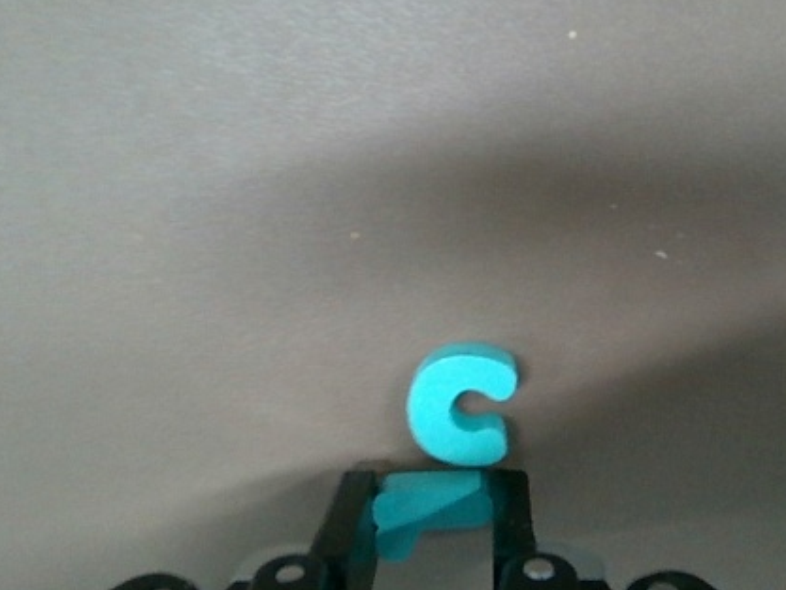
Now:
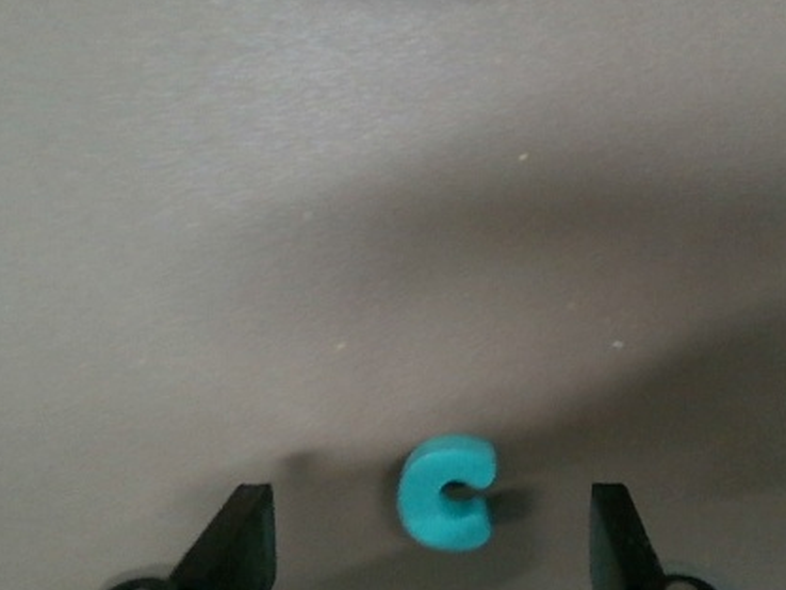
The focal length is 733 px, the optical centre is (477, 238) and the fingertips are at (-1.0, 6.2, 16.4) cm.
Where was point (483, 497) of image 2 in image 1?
[500, 413]
